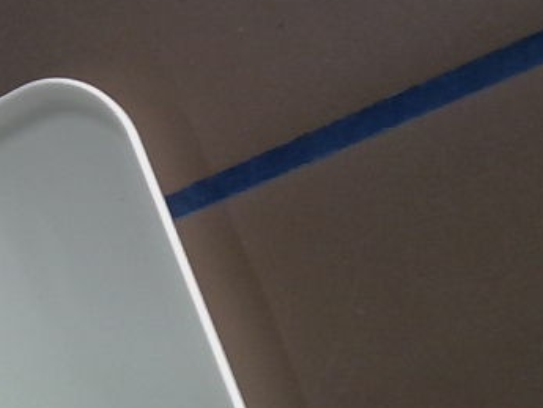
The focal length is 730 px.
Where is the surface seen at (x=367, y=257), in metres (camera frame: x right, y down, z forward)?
(0.033, 0.018, 0.256)

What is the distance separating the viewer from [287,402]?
264 mm

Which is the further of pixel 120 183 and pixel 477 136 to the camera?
pixel 120 183

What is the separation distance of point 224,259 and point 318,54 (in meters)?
0.080

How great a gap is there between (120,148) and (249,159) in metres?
0.050

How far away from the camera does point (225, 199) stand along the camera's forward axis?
0.264 metres

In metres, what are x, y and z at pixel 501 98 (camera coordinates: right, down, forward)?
(0.075, -0.035, 0.245)

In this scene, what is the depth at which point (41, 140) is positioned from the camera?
275 millimetres

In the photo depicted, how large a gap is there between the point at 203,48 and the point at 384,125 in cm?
7.1

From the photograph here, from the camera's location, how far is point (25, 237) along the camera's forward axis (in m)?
0.279

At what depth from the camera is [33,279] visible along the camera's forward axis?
0.914ft

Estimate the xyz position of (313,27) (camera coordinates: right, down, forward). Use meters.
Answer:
(0.015, -0.062, 0.255)

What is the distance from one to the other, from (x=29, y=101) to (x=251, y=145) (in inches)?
3.49

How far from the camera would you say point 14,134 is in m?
0.278

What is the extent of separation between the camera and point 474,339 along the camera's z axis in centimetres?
25.1

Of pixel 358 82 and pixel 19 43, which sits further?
pixel 19 43

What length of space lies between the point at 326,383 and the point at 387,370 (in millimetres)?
22

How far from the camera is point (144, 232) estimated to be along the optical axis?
270 mm

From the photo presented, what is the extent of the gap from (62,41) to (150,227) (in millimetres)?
80

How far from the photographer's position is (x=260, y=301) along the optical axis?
0.264m
